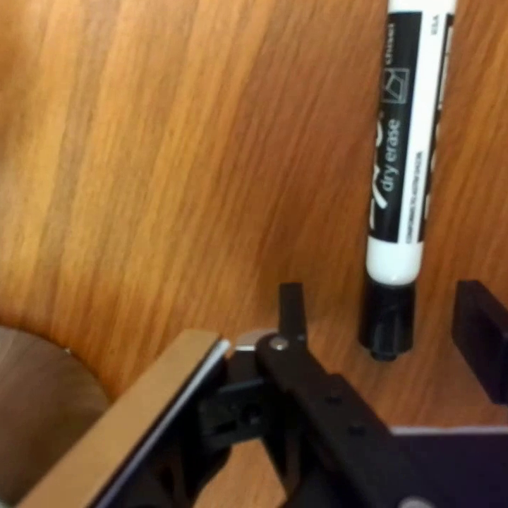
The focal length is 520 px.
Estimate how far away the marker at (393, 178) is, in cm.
15.5
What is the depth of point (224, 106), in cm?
15.2
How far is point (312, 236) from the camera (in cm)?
16.7
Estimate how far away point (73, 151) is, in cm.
15.3
